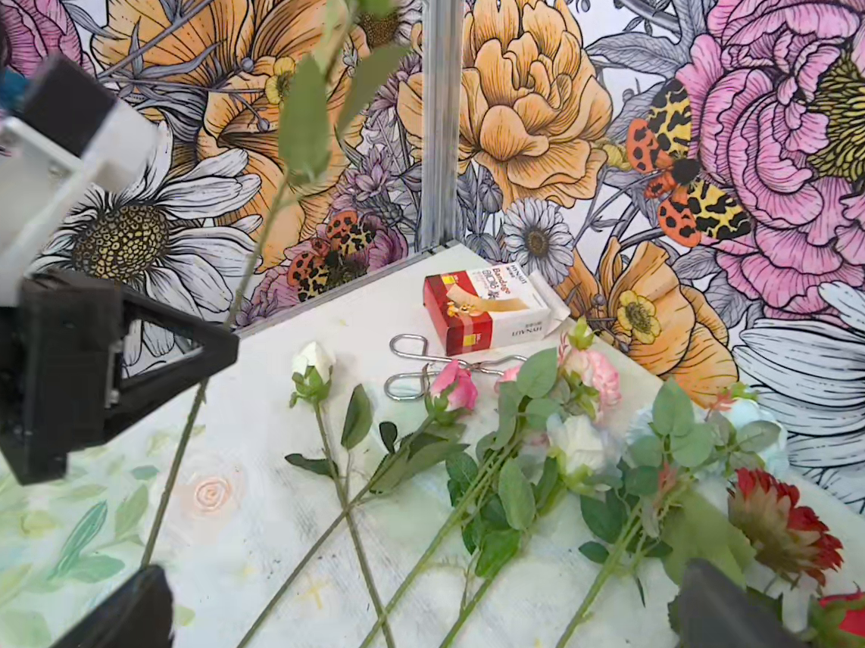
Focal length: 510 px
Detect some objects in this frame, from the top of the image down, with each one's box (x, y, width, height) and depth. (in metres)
red and white box: [423, 263, 146, 93]; 0.616 m
metal scissors: [383, 333, 144, 68]; 0.582 m
white rose: [292, 341, 41, 43]; 0.549 m
white rose: [548, 415, 60, 64]; 0.455 m
dark red flower: [729, 469, 113, 117]; 0.388 m

